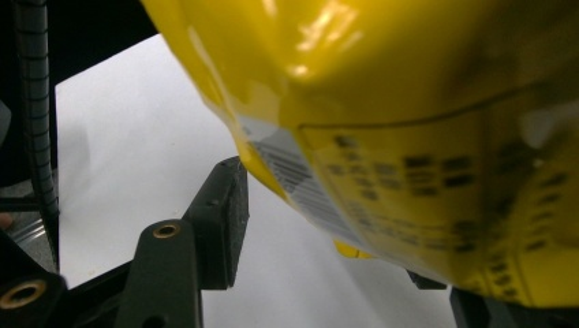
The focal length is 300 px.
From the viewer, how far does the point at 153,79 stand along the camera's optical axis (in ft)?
0.922

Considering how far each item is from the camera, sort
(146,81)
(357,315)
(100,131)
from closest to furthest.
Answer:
1. (357,315)
2. (100,131)
3. (146,81)

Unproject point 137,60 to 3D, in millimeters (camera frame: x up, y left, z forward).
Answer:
(109, 160, 312)

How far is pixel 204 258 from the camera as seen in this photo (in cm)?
7.6

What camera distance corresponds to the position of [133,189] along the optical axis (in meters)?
0.203

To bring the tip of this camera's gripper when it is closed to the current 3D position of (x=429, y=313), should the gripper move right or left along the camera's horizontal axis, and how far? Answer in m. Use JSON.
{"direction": "right", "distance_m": 0.050}

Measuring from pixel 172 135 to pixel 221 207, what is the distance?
168 millimetres

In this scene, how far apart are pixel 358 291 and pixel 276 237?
0.049m

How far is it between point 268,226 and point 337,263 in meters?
0.043

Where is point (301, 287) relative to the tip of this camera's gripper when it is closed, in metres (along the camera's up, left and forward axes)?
(-0.052, 0.003, 0.028)

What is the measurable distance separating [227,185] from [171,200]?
0.384 ft

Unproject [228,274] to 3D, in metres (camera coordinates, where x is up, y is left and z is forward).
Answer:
(-0.029, 0.016, 0.078)

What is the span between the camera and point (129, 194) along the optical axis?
201 millimetres

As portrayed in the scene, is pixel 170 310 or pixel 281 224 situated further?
pixel 281 224

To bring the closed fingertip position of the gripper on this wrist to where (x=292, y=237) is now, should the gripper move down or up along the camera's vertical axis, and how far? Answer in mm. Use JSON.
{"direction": "down", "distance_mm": 32}

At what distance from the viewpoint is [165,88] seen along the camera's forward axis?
0.268 m

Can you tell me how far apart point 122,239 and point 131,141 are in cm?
8.7

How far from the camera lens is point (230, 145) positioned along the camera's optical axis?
0.208 meters

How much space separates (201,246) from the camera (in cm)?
7.5

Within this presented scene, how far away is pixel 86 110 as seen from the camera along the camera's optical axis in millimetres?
277

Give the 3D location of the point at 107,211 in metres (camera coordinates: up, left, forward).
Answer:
(-0.032, 0.121, 0.196)

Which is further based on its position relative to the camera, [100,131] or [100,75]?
[100,75]

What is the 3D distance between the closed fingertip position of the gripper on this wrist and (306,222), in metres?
0.054

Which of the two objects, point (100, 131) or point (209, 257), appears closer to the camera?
point (209, 257)

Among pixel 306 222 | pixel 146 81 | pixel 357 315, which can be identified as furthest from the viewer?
pixel 146 81

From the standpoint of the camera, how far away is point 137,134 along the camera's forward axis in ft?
0.782

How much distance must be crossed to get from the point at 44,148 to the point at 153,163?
0.069 meters
